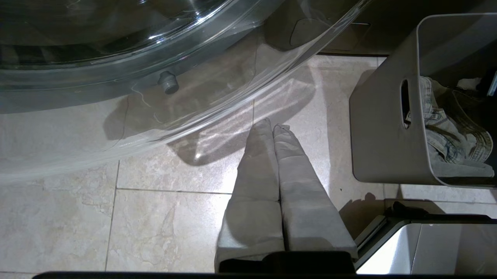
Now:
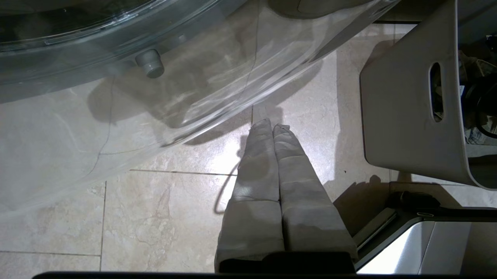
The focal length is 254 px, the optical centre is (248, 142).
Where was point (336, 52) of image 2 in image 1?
[326, 81]
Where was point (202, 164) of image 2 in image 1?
[205, 184]
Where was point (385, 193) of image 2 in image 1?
[381, 210]
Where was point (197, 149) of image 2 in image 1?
[201, 170]
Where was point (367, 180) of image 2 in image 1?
[362, 198]
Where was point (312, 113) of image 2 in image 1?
[307, 135]
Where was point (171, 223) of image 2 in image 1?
[174, 242]
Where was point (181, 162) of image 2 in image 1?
[186, 182]
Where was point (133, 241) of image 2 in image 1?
[137, 261]
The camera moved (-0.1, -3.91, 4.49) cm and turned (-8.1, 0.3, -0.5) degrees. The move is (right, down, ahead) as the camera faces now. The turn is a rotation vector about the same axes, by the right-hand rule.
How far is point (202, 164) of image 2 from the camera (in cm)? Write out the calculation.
Match in image 1: (205, 184)
Lens distortion: small
Without the rotation = (205, 184) rotated by (8.1, -0.3, 0.5) degrees = (204, 147)
Parallax in y = 147 - 164 = -17 px
Pixels from centre = 147 - 142 = 5 px
Depth = (focal length × move down - pixels from centre × move ahead) / parallax = (254 × (-3.91) - 5 × 4.49) / (-17) = (-993.14 - 22.45) / (-17) = -1015.59 / (-17) = 59.7 cm
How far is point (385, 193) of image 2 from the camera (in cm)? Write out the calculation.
Match in image 1: (381, 210)
Lens distortion: small
Without the rotation = (381, 210) rotated by (8.1, -0.3, 0.5) degrees = (375, 174)
Parallax in y = 174 - 193 = -19 px
Pixels from centre = 174 - 142 = 32 px
Depth = (focal length × move down - pixels from centre × move ahead) / parallax = (254 × (-3.91) - 32 × 4.49) / (-19) = (-993.14 - 143.68) / (-19) = -1136.82 / (-19) = 59.8 cm
